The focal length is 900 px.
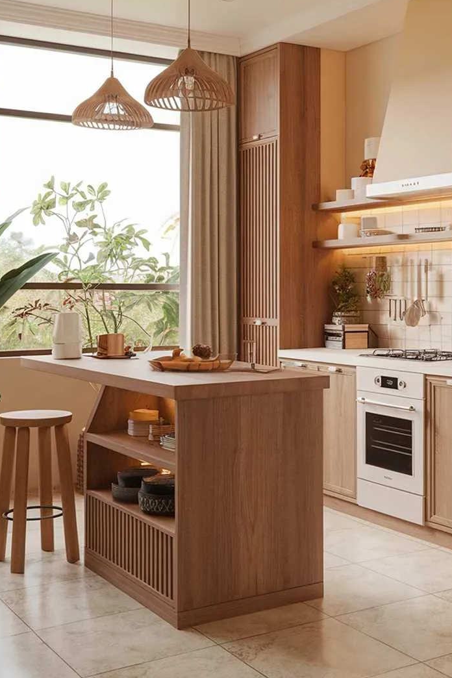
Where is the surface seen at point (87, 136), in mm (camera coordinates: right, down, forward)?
(-1031, -1516, 6640)

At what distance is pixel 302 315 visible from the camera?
234 inches

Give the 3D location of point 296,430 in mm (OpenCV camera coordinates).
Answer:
(283, 367, 3625)

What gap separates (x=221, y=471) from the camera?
11.4 feet

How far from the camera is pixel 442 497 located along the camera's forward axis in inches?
179

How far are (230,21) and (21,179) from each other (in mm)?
1771

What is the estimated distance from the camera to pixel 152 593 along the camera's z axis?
3627mm

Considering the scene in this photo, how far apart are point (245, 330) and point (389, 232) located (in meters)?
1.30

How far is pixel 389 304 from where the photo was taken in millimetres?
5703

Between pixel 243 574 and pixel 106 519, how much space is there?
2.62ft

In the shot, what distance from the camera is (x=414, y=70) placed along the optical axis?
4935 mm

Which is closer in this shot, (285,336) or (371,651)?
(371,651)

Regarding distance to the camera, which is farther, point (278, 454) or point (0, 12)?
point (0, 12)

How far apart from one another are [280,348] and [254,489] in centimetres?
243

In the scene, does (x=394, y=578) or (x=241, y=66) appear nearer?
(x=394, y=578)

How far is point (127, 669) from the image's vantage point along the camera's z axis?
3067mm

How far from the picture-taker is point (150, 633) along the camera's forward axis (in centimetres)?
339

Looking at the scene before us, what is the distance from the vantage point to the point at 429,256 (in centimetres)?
539

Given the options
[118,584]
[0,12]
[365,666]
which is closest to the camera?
[365,666]

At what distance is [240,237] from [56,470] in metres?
2.03

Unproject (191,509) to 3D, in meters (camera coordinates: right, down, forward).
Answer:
(-0.13, 0.64, 3.42)

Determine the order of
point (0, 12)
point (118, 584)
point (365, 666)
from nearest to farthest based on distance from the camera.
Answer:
point (365, 666)
point (118, 584)
point (0, 12)

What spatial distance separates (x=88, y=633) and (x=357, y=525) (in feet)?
6.74
